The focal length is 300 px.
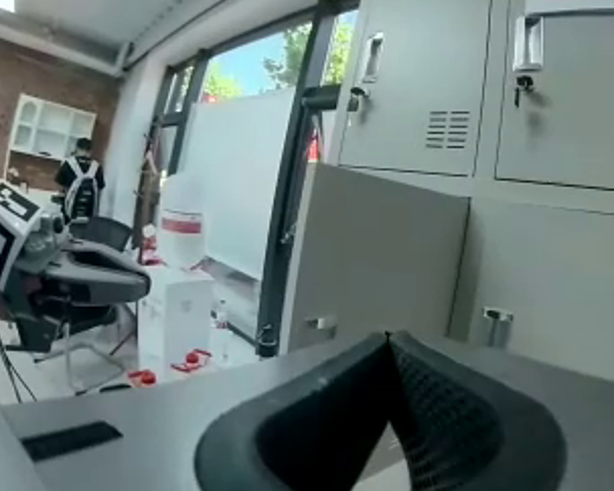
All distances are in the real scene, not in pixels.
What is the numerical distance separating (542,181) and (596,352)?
242mm

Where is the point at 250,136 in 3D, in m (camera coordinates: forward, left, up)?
(2.190, 0.438, 0.773)

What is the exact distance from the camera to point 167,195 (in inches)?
62.81

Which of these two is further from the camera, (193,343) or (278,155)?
(278,155)

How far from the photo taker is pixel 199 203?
163.1cm

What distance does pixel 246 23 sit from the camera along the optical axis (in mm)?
2138

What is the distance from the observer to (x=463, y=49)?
38.8 cm

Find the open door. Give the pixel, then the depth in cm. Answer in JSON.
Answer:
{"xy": [377, 252], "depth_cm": 33.7}

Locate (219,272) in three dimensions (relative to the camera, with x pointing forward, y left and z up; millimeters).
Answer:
(2505, 685, -222)

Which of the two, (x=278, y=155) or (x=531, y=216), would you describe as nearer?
(x=531, y=216)

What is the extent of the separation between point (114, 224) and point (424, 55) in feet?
7.283

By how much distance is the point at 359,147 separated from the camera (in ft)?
1.772

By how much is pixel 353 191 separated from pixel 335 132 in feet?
1.063

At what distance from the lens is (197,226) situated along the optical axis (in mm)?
1661

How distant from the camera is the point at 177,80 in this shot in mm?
3461

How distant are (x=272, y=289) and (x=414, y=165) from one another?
5.012 feet

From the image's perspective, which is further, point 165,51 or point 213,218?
point 165,51

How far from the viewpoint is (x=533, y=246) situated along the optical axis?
0.337m
